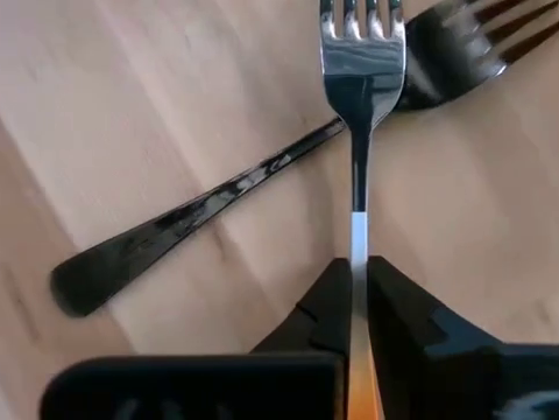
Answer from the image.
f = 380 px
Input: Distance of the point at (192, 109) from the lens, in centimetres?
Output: Approximately 11.1 centimetres.
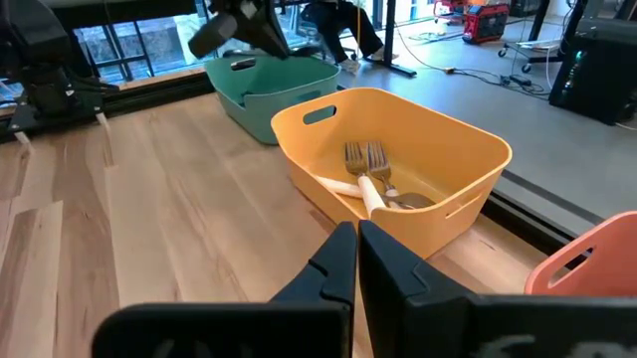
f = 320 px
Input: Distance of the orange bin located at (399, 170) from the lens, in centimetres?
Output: Approximately 37.1 centimetres.
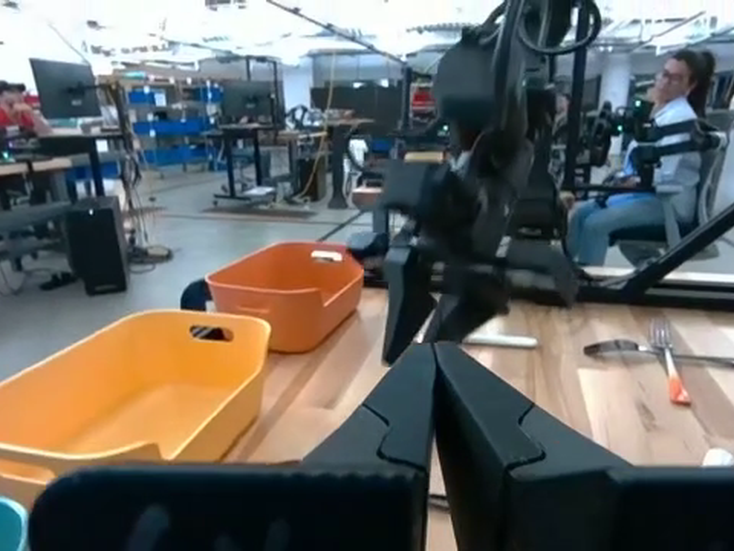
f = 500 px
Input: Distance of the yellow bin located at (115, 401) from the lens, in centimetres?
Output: Approximately 43.8 centimetres.
